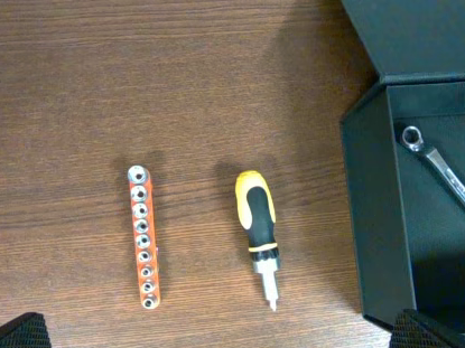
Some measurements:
### Checking alignment with the wrench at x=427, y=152: does the arm go left or right?
A: right B: left
A

### What is the depth value of the wrench?
A: 97 millimetres B: 323 millimetres C: 177 millimetres D: 53 millimetres
B

### depth of the screwdriver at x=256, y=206
A: 203 millimetres B: 295 millimetres
B

### hmm, the screwdriver... left of my hand or right?
A: left B: right
B

